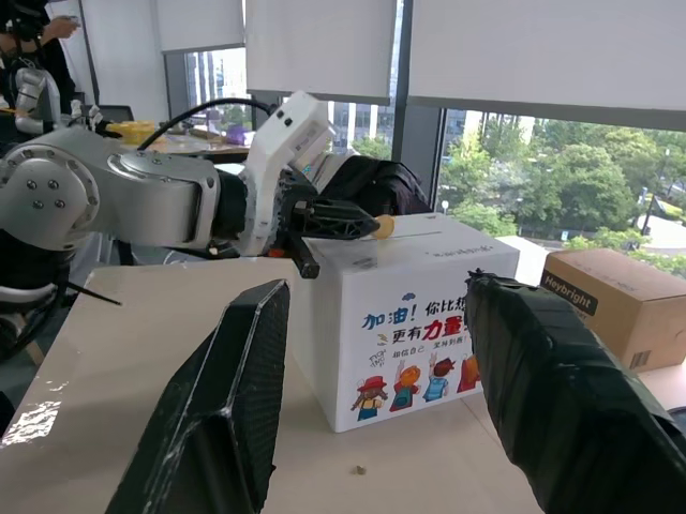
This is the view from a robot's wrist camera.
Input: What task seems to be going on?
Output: A robot arm seems to be holding a small tan object over the top of a white box.
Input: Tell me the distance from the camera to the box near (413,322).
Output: Approx. 318 mm.
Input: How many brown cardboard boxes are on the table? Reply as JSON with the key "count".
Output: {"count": 1}
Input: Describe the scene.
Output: A white and silver robot arm reaches across a pale table towards a white box printted with Chinese text and colourful cartoon figures, with a brown cardboard box to its right. Two dark gripper fingers fill the foreground. Behind the table, large windows with partly lowered blinds look out on green trees and buildings.
